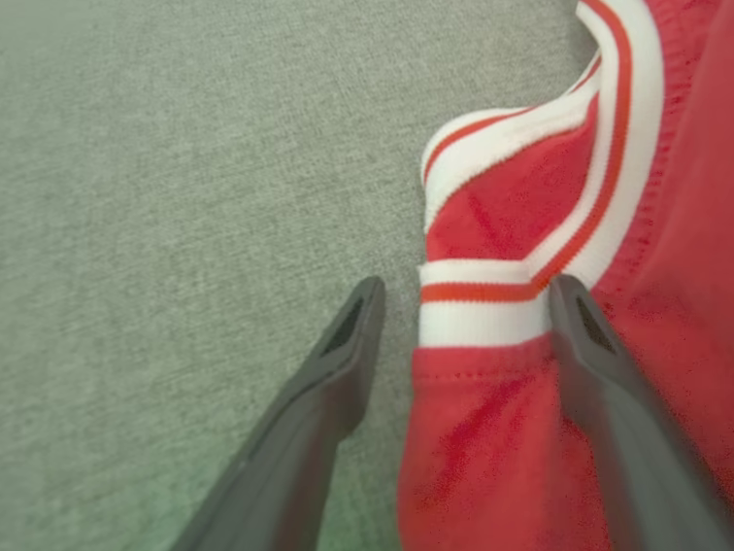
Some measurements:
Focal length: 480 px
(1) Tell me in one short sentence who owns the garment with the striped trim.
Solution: I can't tell from the photo who owns the garment.
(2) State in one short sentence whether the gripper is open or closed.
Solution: The gripper is open.
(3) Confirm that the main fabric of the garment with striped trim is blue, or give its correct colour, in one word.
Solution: Red
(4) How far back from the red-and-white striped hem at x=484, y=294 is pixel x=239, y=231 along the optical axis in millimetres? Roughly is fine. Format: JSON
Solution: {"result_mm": 24}
